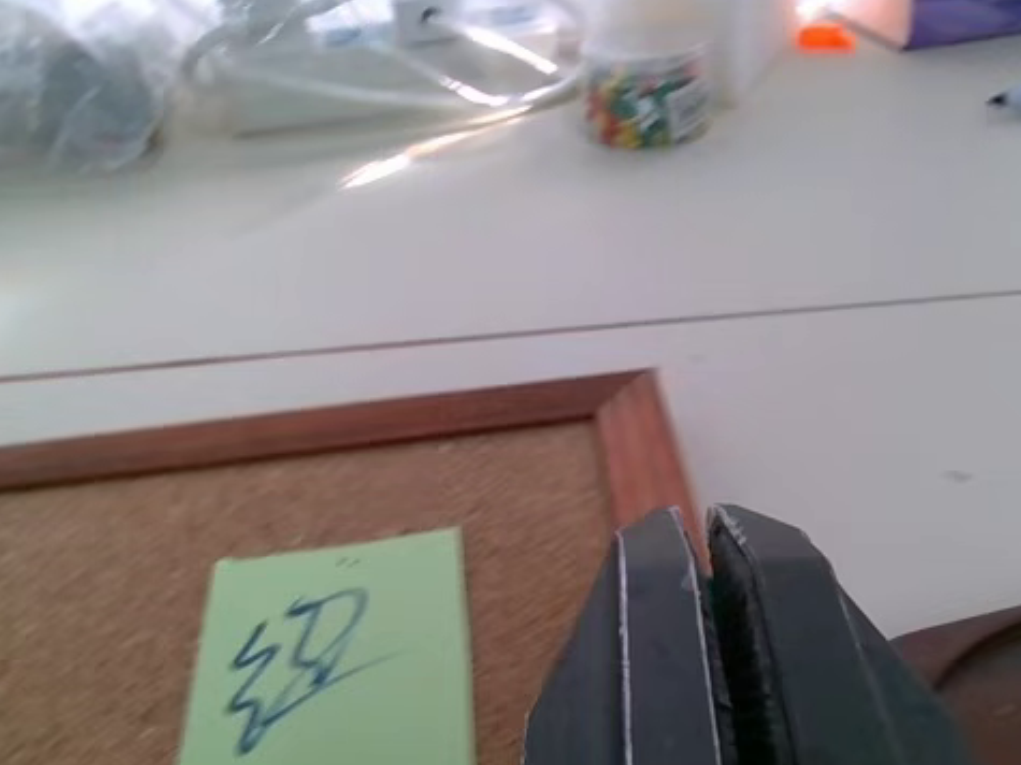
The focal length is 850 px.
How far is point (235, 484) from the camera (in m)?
0.215
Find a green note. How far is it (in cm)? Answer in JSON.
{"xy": [329, 735], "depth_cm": 15.7}
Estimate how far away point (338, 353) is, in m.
0.265
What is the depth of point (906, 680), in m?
0.066
